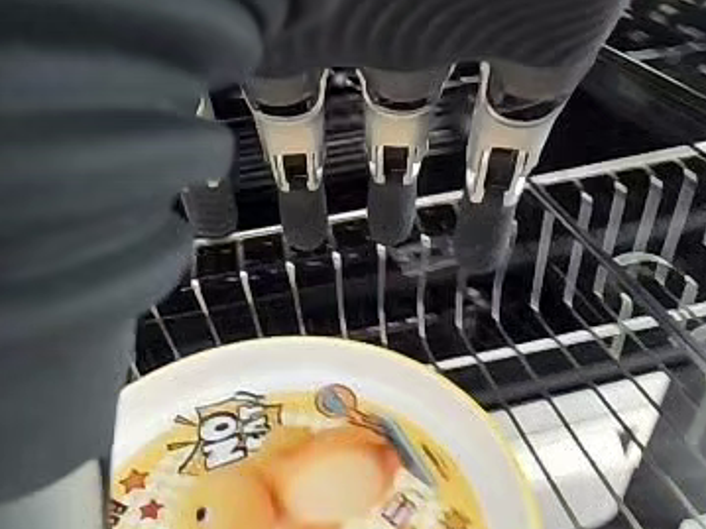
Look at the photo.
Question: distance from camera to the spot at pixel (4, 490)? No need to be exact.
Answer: 6 cm.

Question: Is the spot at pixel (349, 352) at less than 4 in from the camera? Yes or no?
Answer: No.

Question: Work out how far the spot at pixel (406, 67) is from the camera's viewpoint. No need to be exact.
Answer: 9 cm.

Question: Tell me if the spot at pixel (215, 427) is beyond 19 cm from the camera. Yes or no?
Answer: Yes.

